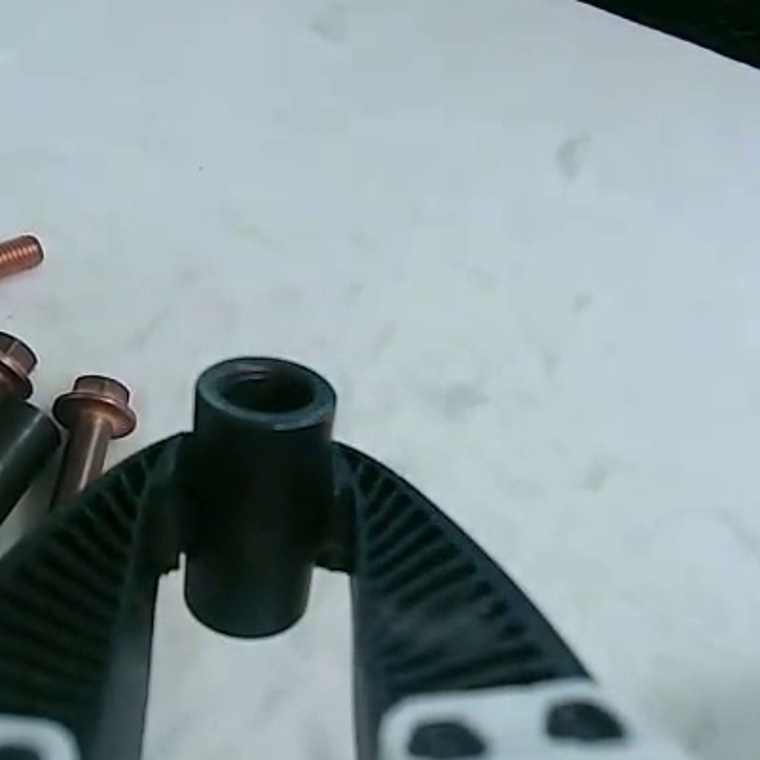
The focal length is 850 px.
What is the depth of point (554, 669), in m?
0.088
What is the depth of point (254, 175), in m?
0.299
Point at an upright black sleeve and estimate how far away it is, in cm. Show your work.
Location: (262, 453)
Opposite edges: (259, 357), (259, 637)
Size in the image = 637 - 357 = 280 px
Real size ≈ 4.3 cm
Depth = focal length × real size / size in the image = 850 × 4.3 / 280 = 13.1 cm
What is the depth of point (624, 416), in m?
0.257
